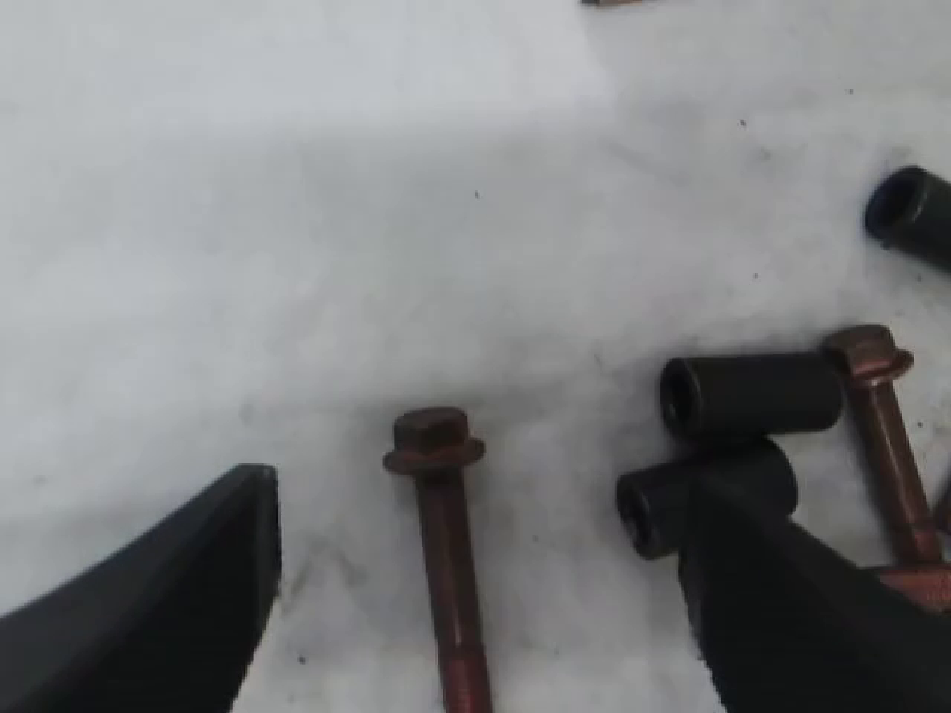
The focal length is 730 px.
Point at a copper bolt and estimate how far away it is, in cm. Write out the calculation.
Location: (445, 571)
Opposite edges: (433, 409), (441, 679)
Apparent size = √((441 − 433)² + (679 − 409)²) = 270 px
Actual size ≈ 5.4 cm
Distance = focal length × actual size / apparent size = 730 × 5.4 / 270 = 14.6 cm
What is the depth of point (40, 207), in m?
0.14
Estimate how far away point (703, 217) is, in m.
0.17
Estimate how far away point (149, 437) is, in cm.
14.9
